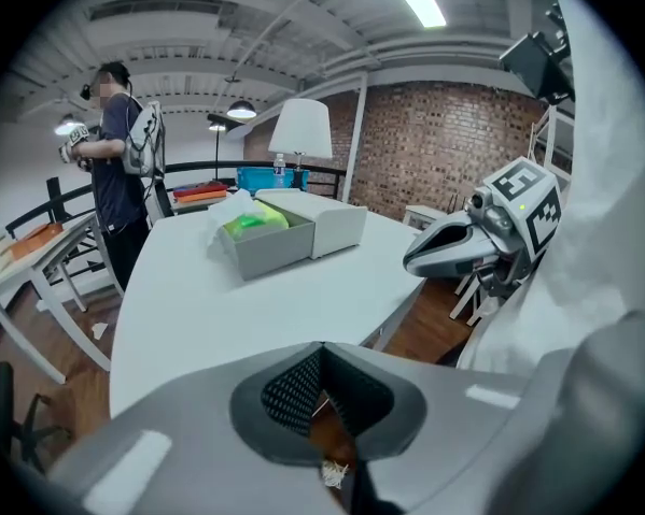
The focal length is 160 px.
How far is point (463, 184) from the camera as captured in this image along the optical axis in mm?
1389

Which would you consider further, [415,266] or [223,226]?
[223,226]

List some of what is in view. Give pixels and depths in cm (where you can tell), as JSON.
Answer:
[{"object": "person", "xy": [120, 149]}, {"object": "container", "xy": [264, 251], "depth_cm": 20.8}]

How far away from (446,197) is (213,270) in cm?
221.0

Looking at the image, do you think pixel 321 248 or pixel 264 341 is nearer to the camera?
pixel 264 341

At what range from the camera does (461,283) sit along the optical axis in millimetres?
1550

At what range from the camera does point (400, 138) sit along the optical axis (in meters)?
1.733

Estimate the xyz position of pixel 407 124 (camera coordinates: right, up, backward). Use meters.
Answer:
(1.080, 1.710, -1.604)

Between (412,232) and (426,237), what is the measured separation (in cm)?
38.5

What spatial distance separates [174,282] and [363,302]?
26.0 centimetres

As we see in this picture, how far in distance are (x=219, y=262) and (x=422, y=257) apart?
11.47 inches

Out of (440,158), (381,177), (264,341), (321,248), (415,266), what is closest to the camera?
(264,341)

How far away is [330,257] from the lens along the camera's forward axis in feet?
0.962

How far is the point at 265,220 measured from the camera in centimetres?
24.5

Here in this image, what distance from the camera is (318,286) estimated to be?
0.219m

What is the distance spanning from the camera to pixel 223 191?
575 millimetres

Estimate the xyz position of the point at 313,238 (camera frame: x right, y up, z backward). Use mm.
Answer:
(-14, 31, -259)

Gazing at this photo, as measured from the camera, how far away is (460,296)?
5.150 ft
